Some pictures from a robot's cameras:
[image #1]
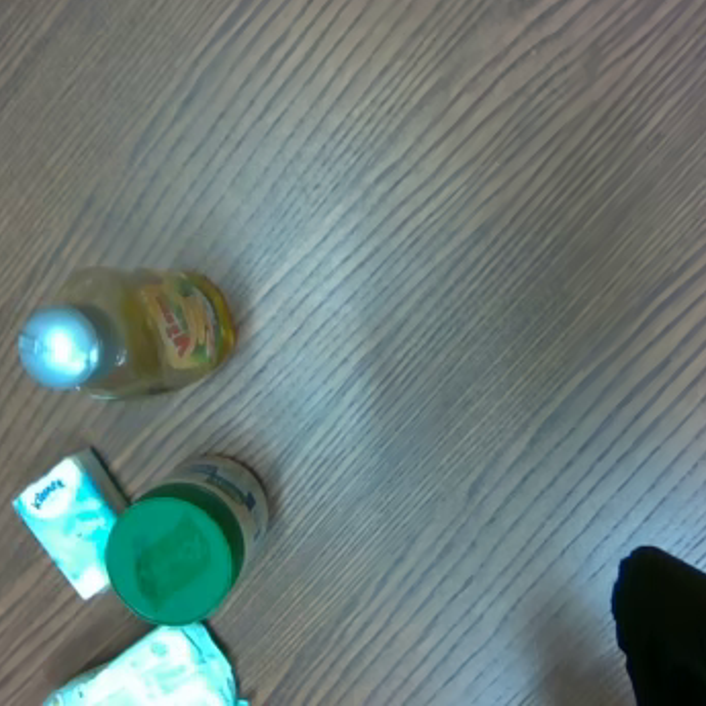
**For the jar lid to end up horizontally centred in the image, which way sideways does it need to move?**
right

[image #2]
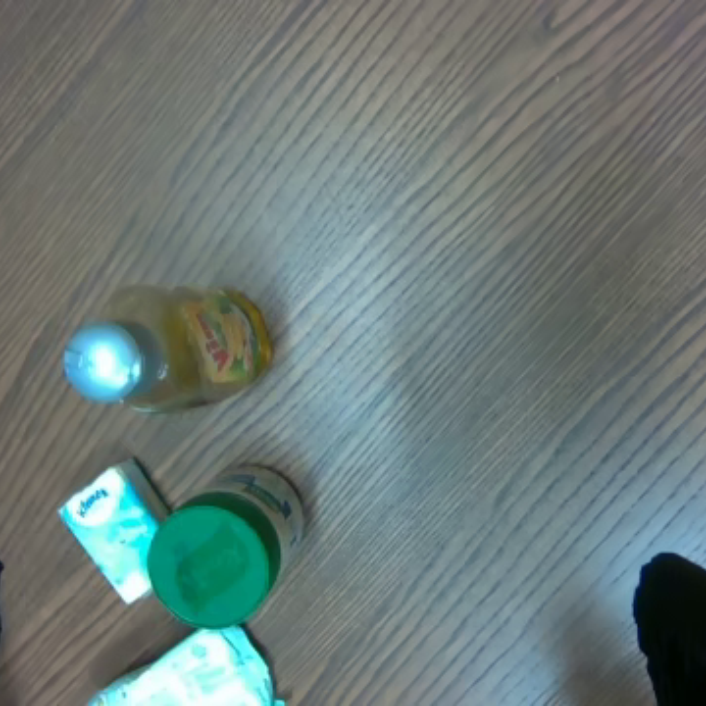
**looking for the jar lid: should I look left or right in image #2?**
left

